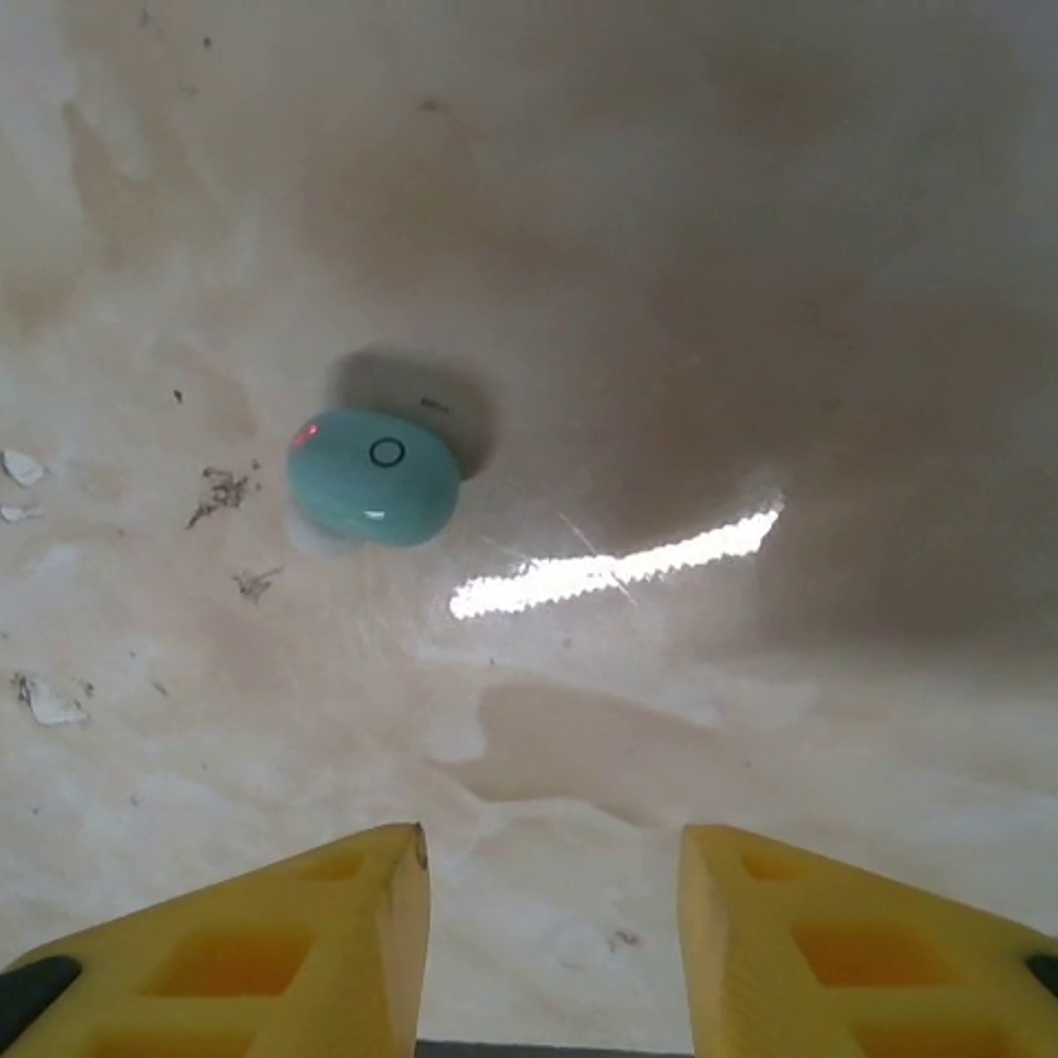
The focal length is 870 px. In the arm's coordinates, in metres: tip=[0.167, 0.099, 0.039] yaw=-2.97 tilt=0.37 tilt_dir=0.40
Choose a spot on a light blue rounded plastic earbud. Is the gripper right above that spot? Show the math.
Light blue rounded plastic earbud: pixel (375, 479)
Spot straight below the gripper: (635, 682)
Offset right in the image ≈ -0.031 m
Offset up in the image ≈ 0.031 m
Image right, in the arm's axes = (cos(yaw), sin(yaw)) = (cos(-2.97), sin(-2.97)) = (-0.985, -0.171)
Image up, in the arm's axes = (-sin(yaw), cos(yaw)) = (0.171, -0.985)
Move = offset right × image right + offset up × image up = -0.031 × (-0.985, -0.171) + 0.031 × (0.171, -0.985) = (0.036, -0.025) m
Target = tip + move = (0.167, 0.099) + (0.036, -0.025) = (0.203, 0.074) m
Length of the move = √(0.036² + (-0.025)²) = 0.044 m
Lined up (within 0.02 m)? 0.044 ≥ 0.02, so no
